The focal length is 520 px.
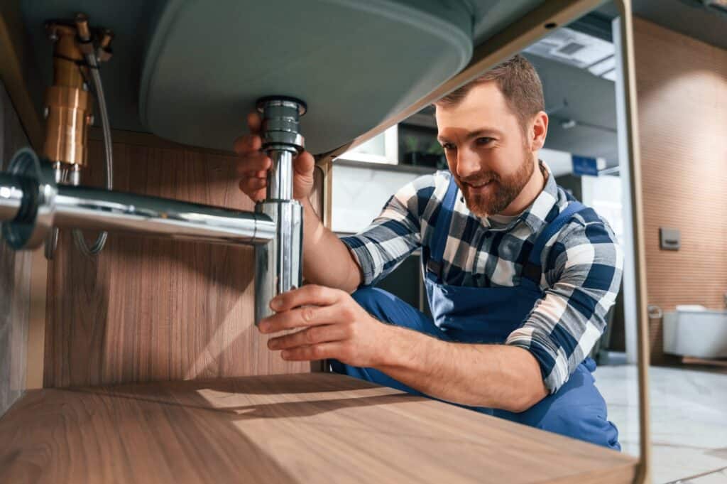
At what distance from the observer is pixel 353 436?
37 centimetres

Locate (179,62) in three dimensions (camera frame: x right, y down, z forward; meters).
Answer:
(-0.14, -0.14, 0.40)

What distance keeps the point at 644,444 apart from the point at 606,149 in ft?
19.5

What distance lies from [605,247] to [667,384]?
220 cm

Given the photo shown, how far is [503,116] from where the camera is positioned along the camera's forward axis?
93 centimetres

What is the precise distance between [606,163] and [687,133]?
264 centimetres

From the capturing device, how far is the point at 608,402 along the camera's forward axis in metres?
2.05

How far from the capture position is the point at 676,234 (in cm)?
346

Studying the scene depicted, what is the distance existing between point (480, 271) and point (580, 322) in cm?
28

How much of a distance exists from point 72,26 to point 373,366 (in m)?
0.41

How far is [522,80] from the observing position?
0.99 metres

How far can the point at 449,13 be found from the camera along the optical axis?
14.5 inches

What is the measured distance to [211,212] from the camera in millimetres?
390

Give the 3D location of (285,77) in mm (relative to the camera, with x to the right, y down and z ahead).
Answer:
(-65, -138, 435)

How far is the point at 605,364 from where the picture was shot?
3.38 metres

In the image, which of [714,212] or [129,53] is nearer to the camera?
[129,53]

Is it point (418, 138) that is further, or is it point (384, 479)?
point (418, 138)

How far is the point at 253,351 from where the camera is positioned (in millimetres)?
730

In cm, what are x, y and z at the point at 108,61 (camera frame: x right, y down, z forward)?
(-23, -17, 47)

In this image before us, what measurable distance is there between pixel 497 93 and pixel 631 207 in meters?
0.67

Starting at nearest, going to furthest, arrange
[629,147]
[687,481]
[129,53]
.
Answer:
[629,147] → [129,53] → [687,481]

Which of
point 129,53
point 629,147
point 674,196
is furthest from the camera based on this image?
point 674,196

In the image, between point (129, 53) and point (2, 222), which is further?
point (129, 53)
